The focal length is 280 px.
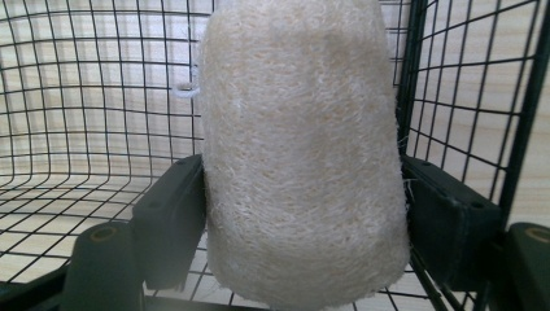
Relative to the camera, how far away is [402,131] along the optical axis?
0.467 ft

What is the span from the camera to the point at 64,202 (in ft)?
0.587

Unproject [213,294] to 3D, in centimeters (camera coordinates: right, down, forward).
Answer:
(-4.0, 9.1, 18.2)

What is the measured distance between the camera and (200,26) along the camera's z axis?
0.143 meters

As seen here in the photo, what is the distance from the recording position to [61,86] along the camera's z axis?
0.524 ft

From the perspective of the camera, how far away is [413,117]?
14.2 centimetres

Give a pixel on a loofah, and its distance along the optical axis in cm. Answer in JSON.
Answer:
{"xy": [301, 148], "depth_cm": 6.9}

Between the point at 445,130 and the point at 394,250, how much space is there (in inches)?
3.65

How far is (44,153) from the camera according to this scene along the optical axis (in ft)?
0.561

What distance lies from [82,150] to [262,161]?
0.150m

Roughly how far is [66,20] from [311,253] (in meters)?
0.176

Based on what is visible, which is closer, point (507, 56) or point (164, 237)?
point (164, 237)

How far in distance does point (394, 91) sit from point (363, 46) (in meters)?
0.078

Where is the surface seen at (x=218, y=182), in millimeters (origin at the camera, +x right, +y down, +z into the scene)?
(-15, 7, 78)

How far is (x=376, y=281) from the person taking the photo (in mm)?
75

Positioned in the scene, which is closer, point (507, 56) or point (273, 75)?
point (273, 75)

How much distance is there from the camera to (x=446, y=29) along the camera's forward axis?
10.1 cm

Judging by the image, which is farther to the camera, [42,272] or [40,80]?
[42,272]
